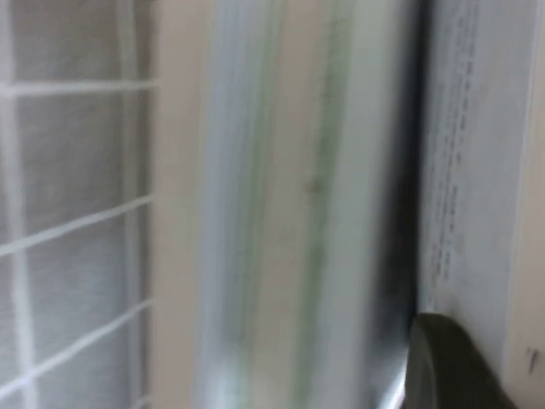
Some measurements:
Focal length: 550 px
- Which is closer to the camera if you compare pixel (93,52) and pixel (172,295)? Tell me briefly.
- Pixel (93,52).
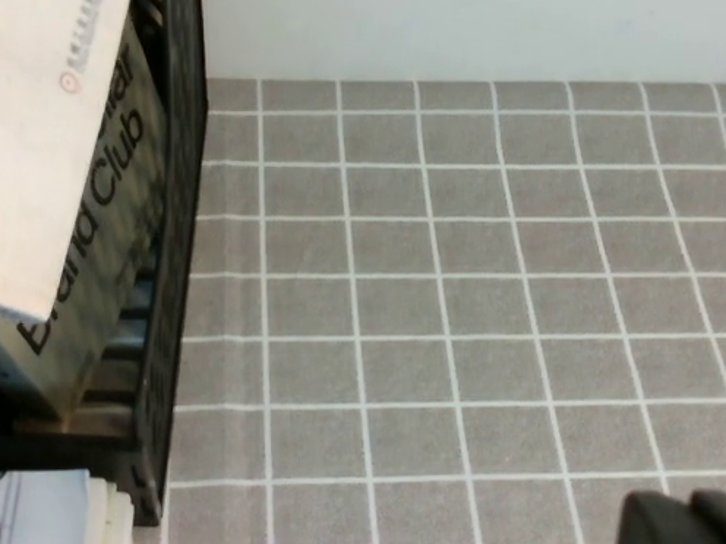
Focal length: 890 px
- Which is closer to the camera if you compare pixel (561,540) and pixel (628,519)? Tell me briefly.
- Pixel (628,519).
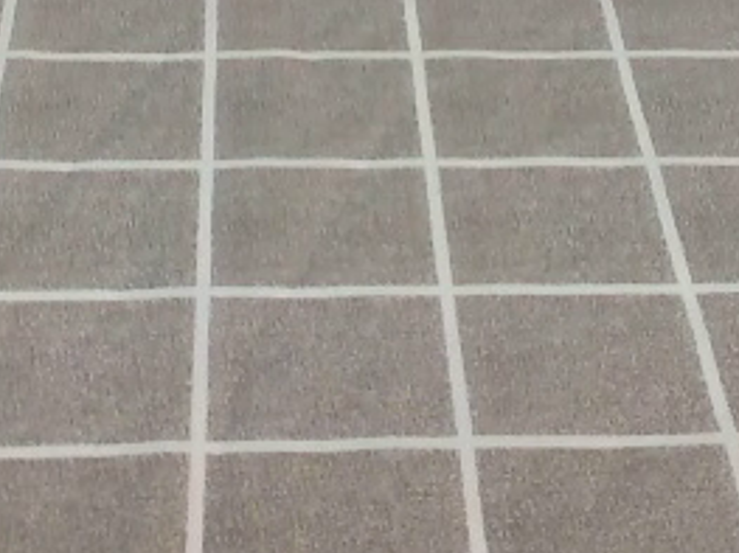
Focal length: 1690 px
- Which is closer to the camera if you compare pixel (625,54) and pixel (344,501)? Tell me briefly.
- Pixel (344,501).
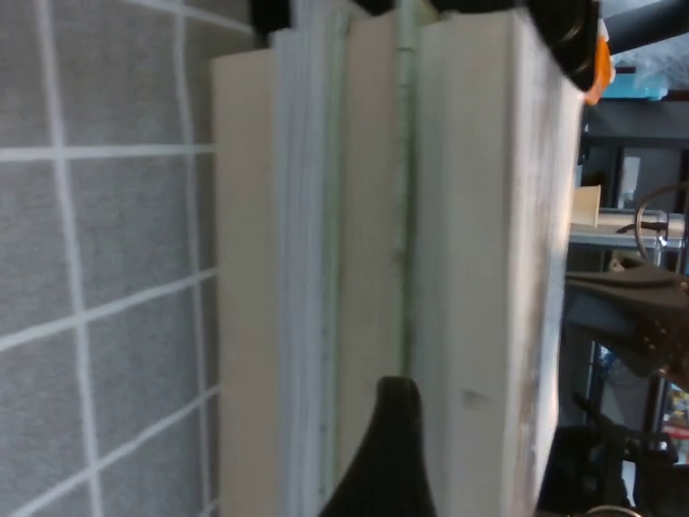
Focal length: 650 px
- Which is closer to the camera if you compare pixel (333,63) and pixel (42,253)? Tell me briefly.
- Pixel (42,253).
